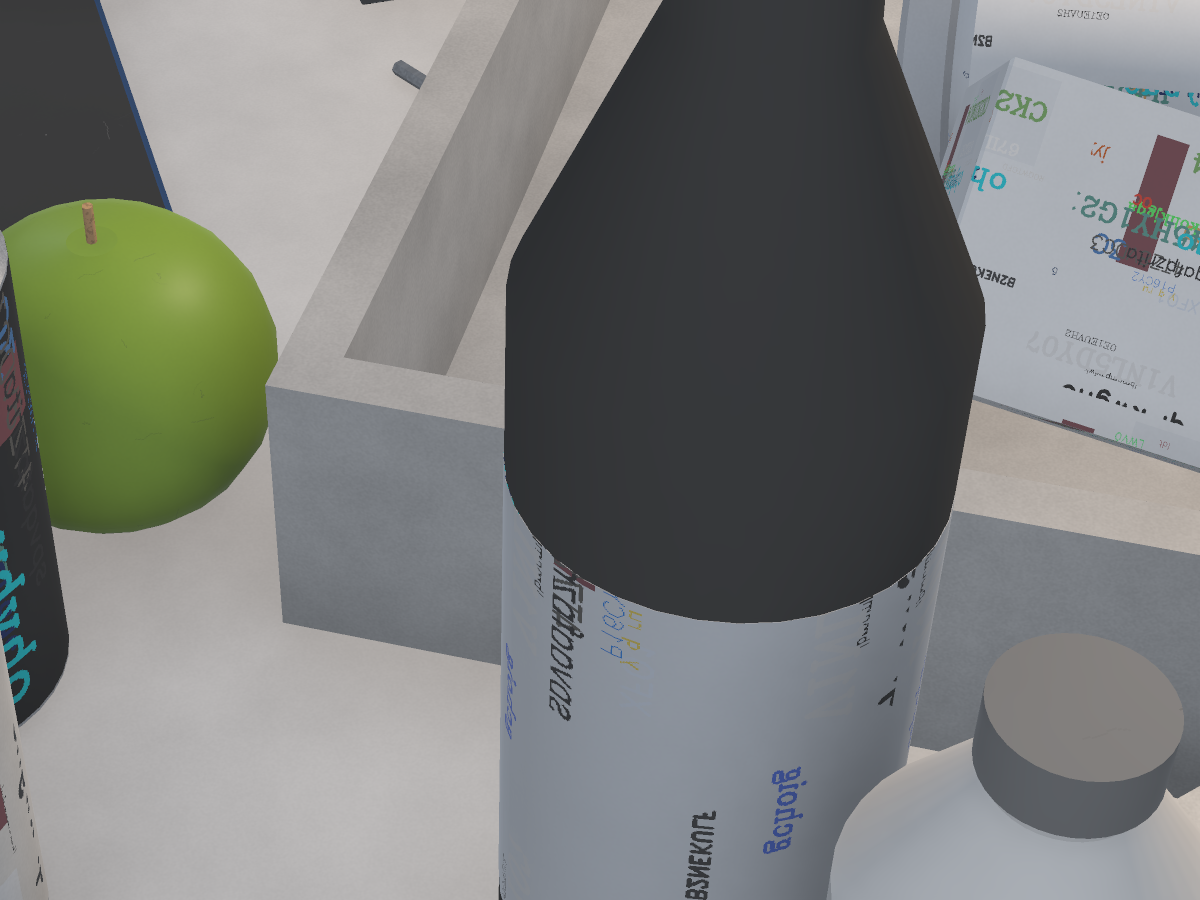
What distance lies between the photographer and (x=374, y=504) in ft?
1.809

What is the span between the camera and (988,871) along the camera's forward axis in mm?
372

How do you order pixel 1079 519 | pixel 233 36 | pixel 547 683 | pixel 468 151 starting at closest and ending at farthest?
pixel 547 683
pixel 1079 519
pixel 468 151
pixel 233 36

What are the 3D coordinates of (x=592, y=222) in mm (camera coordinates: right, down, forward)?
(-1, -34, 360)

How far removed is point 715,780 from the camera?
40.7 centimetres

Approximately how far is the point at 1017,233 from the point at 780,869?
184 mm

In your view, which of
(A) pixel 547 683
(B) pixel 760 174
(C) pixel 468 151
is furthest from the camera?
(C) pixel 468 151

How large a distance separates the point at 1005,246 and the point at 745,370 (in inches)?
8.25

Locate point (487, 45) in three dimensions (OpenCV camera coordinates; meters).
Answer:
(-0.030, -0.106, 0.639)

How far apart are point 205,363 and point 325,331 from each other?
1.34 inches

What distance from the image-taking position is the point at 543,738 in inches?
16.61

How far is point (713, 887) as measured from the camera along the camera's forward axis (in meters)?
0.426

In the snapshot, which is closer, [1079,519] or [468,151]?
[1079,519]

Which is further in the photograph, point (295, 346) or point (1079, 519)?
point (295, 346)

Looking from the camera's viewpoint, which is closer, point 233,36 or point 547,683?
point 547,683

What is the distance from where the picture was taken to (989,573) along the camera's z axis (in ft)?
1.713

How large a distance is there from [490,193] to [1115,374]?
194 millimetres

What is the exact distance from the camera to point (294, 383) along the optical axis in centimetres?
53.6

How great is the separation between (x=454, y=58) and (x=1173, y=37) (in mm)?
185

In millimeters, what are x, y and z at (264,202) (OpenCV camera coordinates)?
(-98, -72, 710)

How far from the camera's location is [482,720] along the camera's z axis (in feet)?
1.851

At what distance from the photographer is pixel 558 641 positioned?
0.402 metres

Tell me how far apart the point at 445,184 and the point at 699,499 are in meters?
0.262
